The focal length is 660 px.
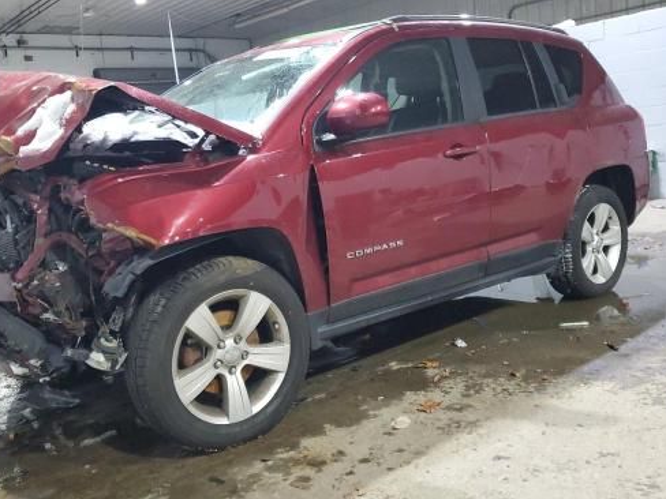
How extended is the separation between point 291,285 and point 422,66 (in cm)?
135

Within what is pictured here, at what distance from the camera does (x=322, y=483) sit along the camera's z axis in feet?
7.76

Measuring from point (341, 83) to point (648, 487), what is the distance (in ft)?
6.41

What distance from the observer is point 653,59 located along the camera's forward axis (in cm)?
939

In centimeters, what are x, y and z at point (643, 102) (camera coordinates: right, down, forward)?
(449, -212, 970)

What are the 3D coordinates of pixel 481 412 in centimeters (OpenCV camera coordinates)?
(63, 69, 284)

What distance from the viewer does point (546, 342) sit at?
3652mm

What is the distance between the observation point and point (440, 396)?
3038 millimetres

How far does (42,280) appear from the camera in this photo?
2.48 metres

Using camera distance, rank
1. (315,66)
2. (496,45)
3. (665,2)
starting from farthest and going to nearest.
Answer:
(665,2) > (496,45) > (315,66)

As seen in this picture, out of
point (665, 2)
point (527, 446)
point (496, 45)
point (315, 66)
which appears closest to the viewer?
point (527, 446)

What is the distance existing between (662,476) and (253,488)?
1389 millimetres

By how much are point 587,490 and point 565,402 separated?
70 centimetres

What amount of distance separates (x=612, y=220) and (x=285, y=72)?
2481mm

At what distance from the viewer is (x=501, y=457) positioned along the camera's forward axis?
2.46 m

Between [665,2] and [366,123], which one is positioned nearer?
[366,123]

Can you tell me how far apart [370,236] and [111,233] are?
1.11m

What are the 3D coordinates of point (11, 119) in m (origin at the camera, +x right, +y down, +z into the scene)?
(-1.19, -0.48, 2.42)

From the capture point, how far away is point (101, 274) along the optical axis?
2538 millimetres

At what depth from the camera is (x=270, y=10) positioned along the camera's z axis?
1550 cm

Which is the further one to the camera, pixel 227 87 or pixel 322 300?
pixel 227 87

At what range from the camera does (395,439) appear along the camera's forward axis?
8.68ft

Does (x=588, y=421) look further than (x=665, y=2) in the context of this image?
No
